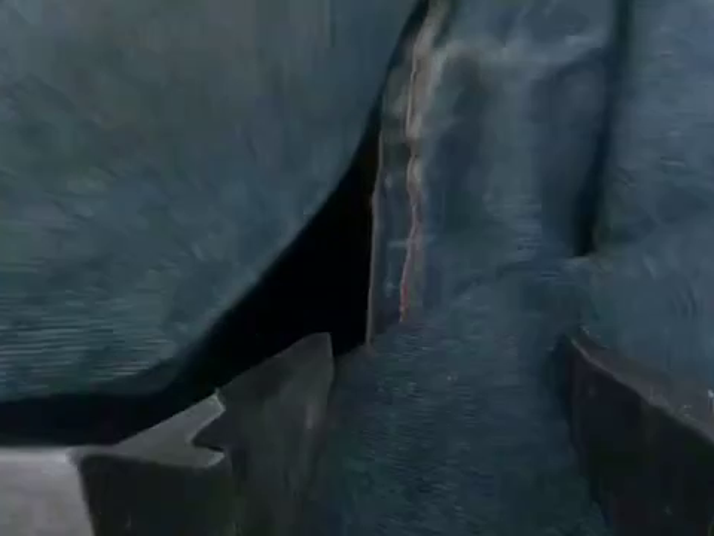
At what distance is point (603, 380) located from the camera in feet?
0.268

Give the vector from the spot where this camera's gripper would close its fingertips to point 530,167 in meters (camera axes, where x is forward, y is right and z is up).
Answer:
(0.003, 0.020, 0.044)

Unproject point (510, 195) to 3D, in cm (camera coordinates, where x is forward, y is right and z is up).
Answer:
(11.1, 3.6, 1.7)

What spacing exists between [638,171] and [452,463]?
7.7 centimetres

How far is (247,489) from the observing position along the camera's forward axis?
0.215 ft

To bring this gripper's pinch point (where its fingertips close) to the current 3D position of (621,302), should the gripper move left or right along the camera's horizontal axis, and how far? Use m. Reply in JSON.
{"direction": "right", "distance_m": 0.039}

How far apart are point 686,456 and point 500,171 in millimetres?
71

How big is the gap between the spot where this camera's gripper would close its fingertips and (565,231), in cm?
4.1

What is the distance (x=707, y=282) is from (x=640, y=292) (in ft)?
0.049

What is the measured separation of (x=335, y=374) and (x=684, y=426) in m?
0.065

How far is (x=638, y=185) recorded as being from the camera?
0.106 metres

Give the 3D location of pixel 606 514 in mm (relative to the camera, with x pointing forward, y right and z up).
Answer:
(83, 45, -45)

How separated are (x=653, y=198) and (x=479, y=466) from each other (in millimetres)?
72

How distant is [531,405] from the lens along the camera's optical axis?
9.8 centimetres

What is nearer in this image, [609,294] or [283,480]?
[283,480]

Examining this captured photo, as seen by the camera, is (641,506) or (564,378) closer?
(641,506)

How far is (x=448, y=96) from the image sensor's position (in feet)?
0.377

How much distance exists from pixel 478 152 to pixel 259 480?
3.32 inches

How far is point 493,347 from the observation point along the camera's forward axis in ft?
0.342

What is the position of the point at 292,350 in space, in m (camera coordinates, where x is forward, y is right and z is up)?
(0.094, -0.012, -0.016)

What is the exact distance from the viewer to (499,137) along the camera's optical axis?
0.112 metres

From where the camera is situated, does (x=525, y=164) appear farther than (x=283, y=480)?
Yes

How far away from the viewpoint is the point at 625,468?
7.6cm

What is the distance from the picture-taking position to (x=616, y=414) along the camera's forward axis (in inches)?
3.08
